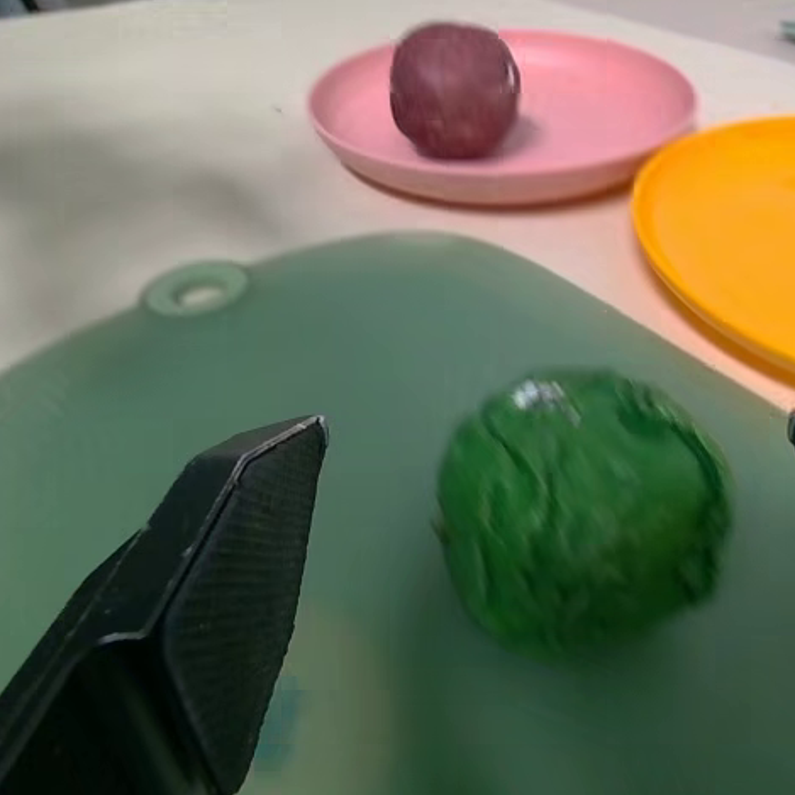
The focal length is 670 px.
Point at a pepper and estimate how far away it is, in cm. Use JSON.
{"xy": [583, 502], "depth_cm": 11.5}
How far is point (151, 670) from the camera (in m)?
0.056
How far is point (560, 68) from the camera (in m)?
0.386
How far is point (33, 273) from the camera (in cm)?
25.6
